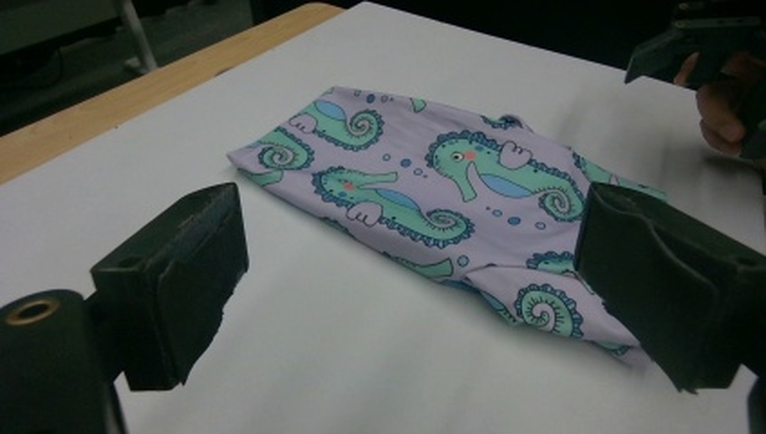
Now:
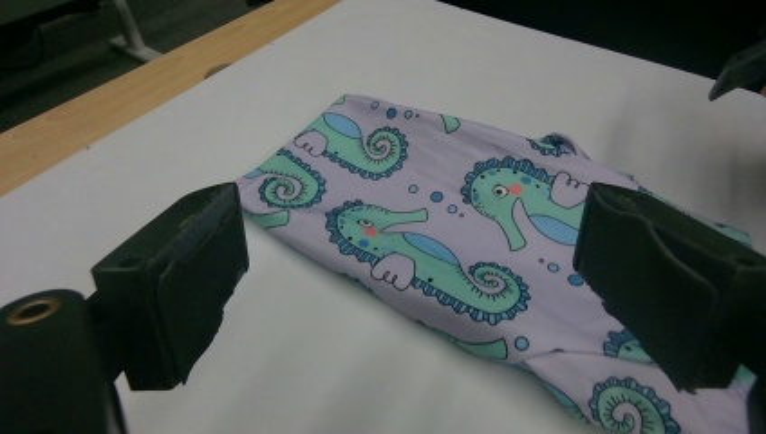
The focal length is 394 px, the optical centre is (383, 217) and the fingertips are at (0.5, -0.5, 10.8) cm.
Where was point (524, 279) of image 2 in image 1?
[472, 220]
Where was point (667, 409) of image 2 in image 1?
[573, 305]
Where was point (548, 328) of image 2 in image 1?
[485, 250]
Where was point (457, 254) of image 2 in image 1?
[419, 203]
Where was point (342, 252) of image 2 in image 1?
[324, 200]
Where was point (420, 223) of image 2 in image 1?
[390, 182]
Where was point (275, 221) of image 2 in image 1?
[271, 179]
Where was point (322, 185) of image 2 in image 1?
[311, 154]
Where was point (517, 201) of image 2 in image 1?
[471, 164]
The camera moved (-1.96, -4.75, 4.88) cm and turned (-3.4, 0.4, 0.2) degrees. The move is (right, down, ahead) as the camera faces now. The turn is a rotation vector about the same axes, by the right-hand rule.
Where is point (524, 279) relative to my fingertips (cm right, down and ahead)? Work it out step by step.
Same point in image 1: (472, 220)
Lens distortion: small
Corrected for the turn = (472, 220) rotated by (3.4, -0.4, -0.2) degrees = (469, 196)
Disparity in y = 196 - 279 = -83 px
Pixels from centre = 196 - 217 = -21 px
Depth = (focal length * move down - pixels from centre * move ahead) / disparity = (394 * (-4.75) - (-21) * 4.88) / (-83) = (-1871.5 - (-102.48)) / (-83) = -1769.02 / (-83) = 21.3 cm
Right of the camera = (x - centre x) * depth / focal length = (524 - 383) * 21.3 / 394 = 7.6 cm
Down from the camera = (y - centre y) * depth / focal length = (279 - 217) * 21.3 / 394 = 3.4 cm
Offset = (right, down, depth) - fingertips = (7.6, 3.4, 21.3) - (0.5, -0.5, 10.8) = (7.1, 3.9, 10.5) cm
Is that point where the fingertips would close? no
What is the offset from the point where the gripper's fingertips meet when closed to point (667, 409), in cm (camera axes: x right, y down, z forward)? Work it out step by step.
Same point in image 1: (573, 305)
Lens distortion: small
Corrected for the turn = (573, 305) rotated by (3.4, -0.4, -0.2) degrees = (568, 280)
Disparity in y = 280 - 409 = -129 px
Pixels from centre = 280 - 217 = 63 px
Depth = (focal length * move down - pixels from centre * move ahead) / disparity = (394 * (-4.75) - 63 * 4.88) / (-129) = (-1871.5 - 307.44) / (-129) = -2178.94 / (-129) = 16.9 cm
Right of the camera: about 12.4 cm
Down from the camera: about 8.3 cm
Offset = (right, down, depth) - fingertips = (12.4, 8.3, 16.9) - (0.5, -0.5, 10.8) = (11.9, 8.8, 6.1) cm
Is that point where the fingertips would close? no
